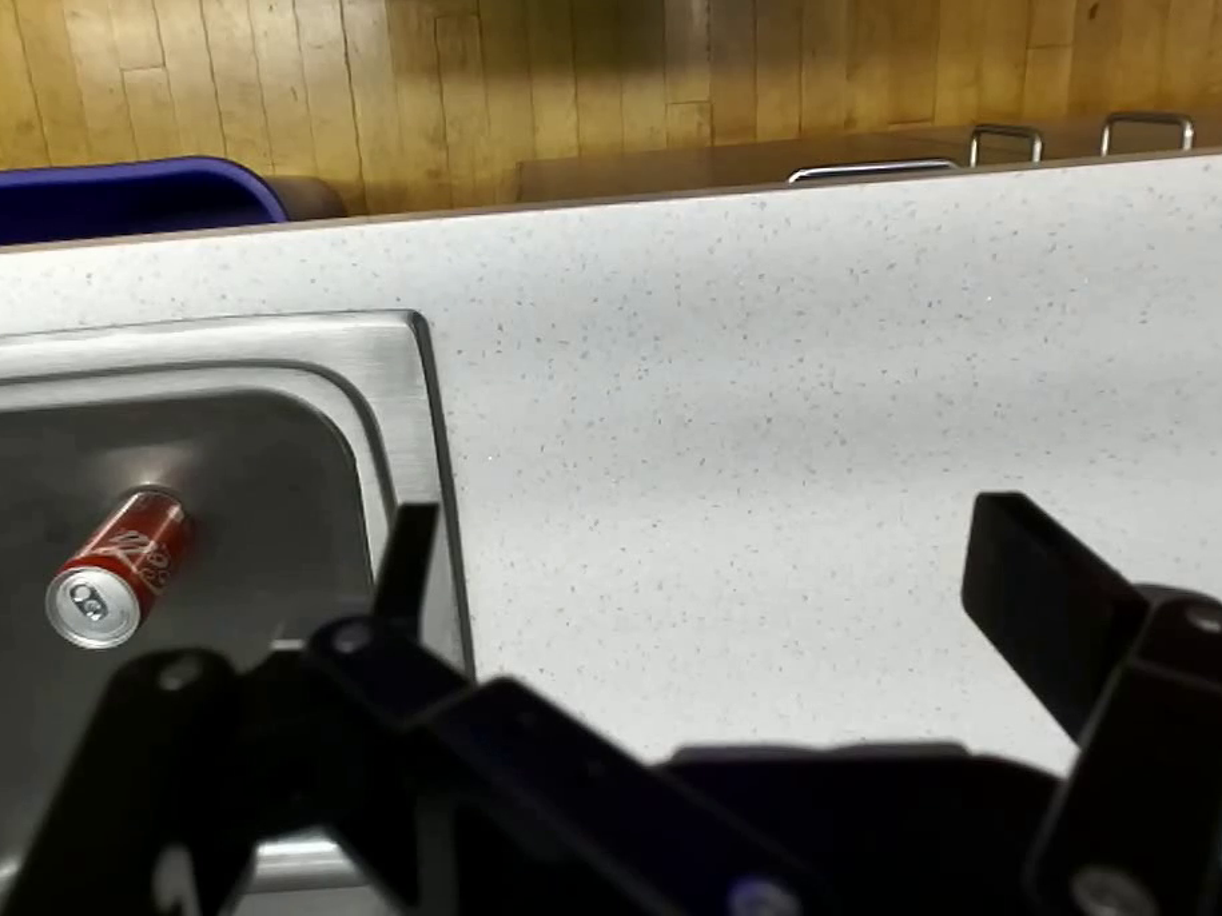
> Is the can @ [126, 562] more than 0.071 m in width? True or false?
False
